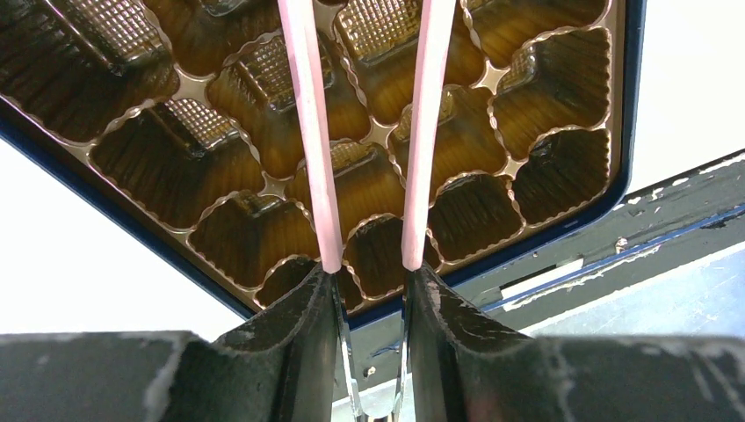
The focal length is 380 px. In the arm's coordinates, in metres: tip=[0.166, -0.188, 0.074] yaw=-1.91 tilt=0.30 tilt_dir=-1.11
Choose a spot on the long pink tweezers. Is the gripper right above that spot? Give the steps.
Long pink tweezers: pixel (299, 24)
Going straight down, the gripper lands at: (358, 210)
Offset right in the picture ≈ -0.019 m
Offset up in the picture ≈ 0.089 m
Picture right, in the arm's axes = (cos(yaw), sin(yaw)) = (cos(-1.91), sin(-1.91)) = (-0.333, -0.943)
Picture up, in the arm's axes = (-sin(yaw), cos(yaw)) = (0.943, -0.333)
Move = offset right * picture right + offset up * picture up = -0.019 * (-0.333, -0.943) + 0.089 * (0.943, -0.333) = (0.090, -0.012) m
Target = tip + move = (0.166, -0.188) + (0.090, -0.012) = (0.256, -0.200) m
Length of the move = sqrt(0.090^2 + (-0.012)^2) = 0.091 m
Lined up (within 0.02 m)? 0.091 >= 0.02, so no
